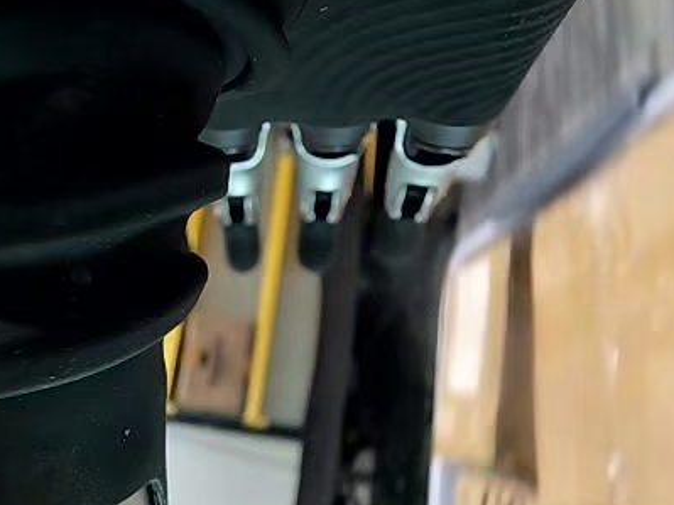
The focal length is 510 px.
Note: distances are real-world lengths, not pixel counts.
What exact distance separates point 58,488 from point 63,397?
0.047 feet

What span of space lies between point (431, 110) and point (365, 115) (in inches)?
0.44

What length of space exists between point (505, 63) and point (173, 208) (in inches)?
2.28

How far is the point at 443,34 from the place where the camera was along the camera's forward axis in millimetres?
79

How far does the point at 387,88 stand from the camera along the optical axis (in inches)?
3.50

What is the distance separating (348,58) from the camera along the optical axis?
80 mm

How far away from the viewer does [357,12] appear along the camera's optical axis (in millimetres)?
72

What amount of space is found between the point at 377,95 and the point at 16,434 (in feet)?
0.24

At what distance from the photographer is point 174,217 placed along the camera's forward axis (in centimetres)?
6.0

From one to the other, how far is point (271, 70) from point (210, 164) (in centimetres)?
1.5

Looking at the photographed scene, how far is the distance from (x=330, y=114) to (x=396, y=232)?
85mm

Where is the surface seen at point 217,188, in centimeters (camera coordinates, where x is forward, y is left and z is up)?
(6.5, 1.5, 0.8)

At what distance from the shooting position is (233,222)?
0.573 ft

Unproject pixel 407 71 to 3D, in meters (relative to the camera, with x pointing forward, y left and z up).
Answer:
(0.086, -0.010, 0.027)

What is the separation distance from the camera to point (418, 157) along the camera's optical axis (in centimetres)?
14.2

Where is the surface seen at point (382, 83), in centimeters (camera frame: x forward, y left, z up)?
(8.8, -0.7, 2.6)

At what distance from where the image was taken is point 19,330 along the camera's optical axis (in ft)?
0.16

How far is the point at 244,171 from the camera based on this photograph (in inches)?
5.74
